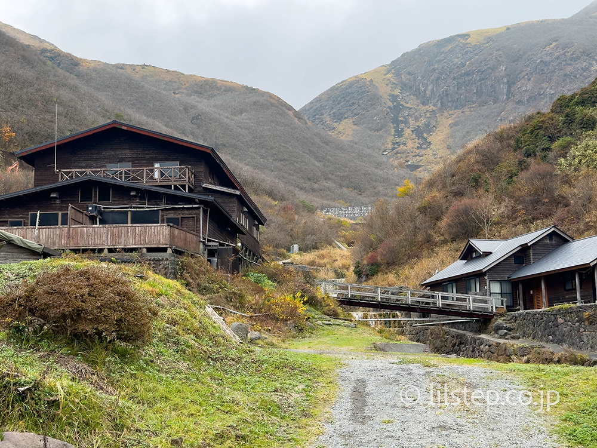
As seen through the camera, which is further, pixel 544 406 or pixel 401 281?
pixel 401 281

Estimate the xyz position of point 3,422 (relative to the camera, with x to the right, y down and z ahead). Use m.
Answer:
(-3.73, 2.51, 6.58)

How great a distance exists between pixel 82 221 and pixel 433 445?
80.7ft

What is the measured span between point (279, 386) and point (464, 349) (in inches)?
785

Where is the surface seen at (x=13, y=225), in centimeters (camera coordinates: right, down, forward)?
(-1626, 9, 2972)

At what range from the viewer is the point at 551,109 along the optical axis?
4866cm

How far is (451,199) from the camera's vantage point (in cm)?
4925

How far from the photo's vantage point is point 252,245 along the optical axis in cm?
4378

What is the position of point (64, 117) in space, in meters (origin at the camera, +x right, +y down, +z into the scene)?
(-31.28, -14.26, 69.75)

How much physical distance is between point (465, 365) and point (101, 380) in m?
10.5

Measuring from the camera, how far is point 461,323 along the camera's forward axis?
102 ft

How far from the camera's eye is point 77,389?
24.7ft

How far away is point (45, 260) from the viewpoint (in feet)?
62.0

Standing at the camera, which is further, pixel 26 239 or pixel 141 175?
pixel 141 175

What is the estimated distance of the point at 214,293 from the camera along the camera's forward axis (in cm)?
2325

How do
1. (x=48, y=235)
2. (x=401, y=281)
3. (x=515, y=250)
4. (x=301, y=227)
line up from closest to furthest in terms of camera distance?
(x=48, y=235) < (x=515, y=250) < (x=401, y=281) < (x=301, y=227)

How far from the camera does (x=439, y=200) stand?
49625mm

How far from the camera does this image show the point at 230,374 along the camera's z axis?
1159cm

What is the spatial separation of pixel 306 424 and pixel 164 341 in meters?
4.20

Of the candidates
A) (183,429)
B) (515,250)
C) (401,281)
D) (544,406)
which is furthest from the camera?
(401,281)

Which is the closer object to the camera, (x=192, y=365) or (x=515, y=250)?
(x=192, y=365)

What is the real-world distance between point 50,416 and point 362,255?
44974 mm

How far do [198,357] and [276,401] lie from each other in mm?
2536
